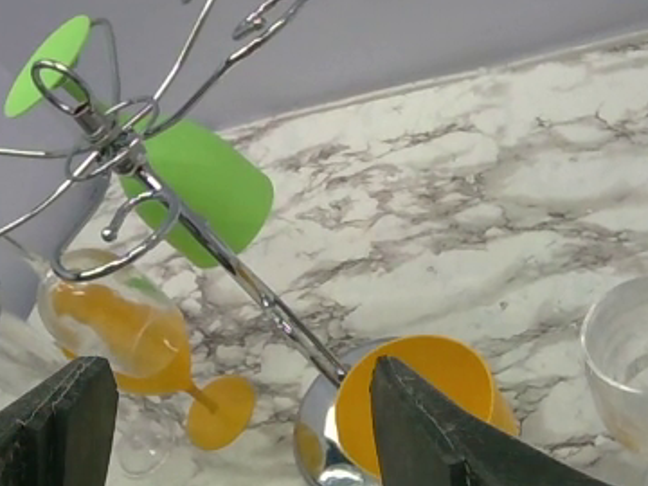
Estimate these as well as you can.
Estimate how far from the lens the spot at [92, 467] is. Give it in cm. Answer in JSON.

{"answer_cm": 12.4}

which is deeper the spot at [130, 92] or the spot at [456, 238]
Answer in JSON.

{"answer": "spot at [130, 92]"}

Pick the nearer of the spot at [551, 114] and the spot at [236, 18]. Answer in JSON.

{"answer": "spot at [551, 114]"}

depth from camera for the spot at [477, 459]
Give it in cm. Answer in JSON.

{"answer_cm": 8.8}

